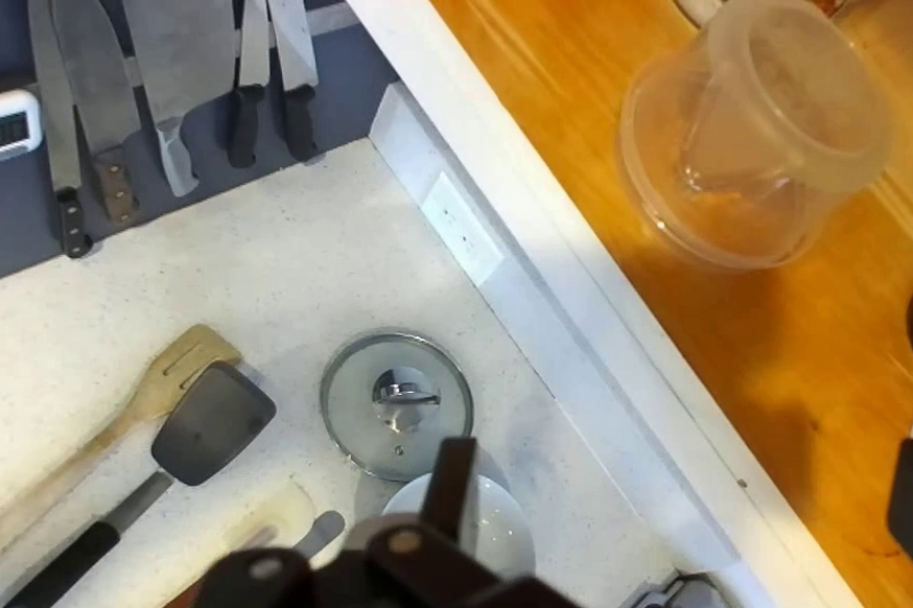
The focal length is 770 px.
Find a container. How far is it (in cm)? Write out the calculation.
Pixel: (753, 142)
Endpoints: (653, 225), (848, 43)
Span in the image = √((848 - 653)² + (225 - 43)²) = 267 px
True span ≈ 11.5 cm
Distance = focal length × true span / span in the image = 770 × 11.5 / 267 = 33.2 cm
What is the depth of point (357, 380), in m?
0.849
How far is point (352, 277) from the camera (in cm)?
89.9
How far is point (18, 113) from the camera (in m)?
0.525
